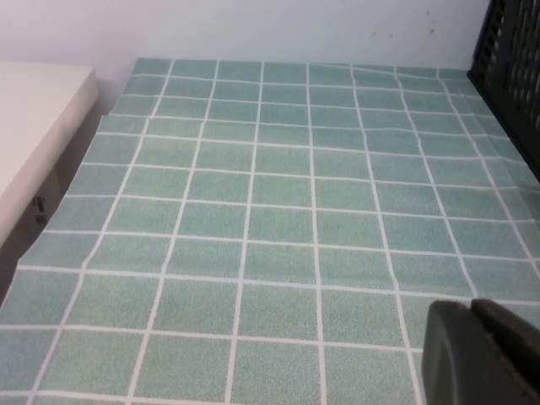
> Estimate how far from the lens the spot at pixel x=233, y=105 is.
499 mm
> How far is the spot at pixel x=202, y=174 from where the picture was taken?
410 mm
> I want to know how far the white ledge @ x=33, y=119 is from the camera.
487 mm
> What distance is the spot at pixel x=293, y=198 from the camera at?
390 mm
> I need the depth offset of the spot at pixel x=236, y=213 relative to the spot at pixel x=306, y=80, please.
-169 mm
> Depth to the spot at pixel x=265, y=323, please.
298 mm
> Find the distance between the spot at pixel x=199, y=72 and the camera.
550 mm
